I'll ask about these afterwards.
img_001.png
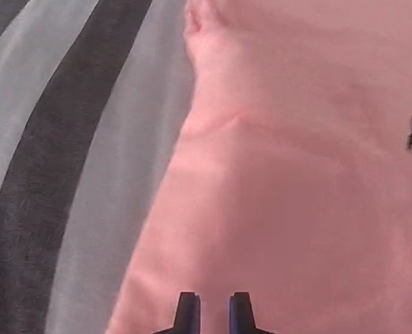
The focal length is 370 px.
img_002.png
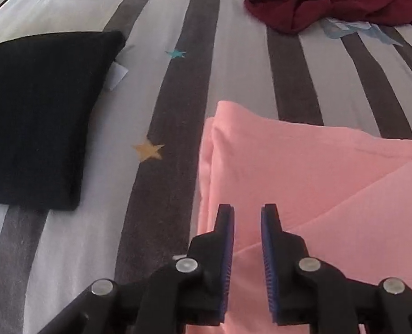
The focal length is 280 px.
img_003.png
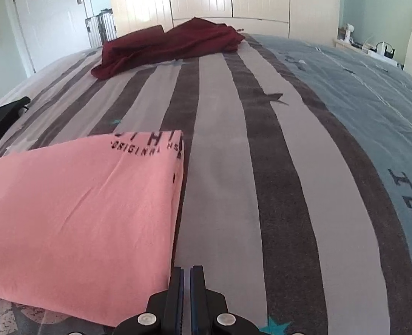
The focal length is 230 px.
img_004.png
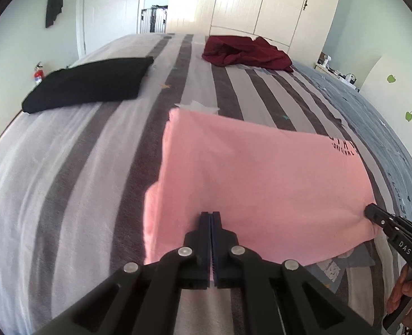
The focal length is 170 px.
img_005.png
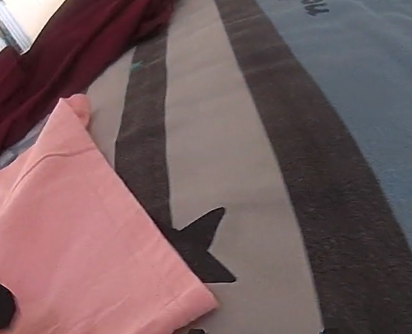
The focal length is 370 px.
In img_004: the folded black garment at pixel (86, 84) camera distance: 238 mm
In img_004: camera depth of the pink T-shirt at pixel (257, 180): 156 mm
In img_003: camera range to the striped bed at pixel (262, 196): 186 mm
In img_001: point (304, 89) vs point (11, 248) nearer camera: point (11, 248)
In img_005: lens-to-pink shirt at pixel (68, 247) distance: 204 mm
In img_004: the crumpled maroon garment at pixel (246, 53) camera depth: 489 mm
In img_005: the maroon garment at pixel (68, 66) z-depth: 417 mm
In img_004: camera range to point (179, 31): 1161 mm
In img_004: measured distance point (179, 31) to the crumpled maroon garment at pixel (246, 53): 1115 mm
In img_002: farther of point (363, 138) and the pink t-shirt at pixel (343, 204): point (363, 138)
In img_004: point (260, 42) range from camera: 574 mm
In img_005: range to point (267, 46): 286 mm
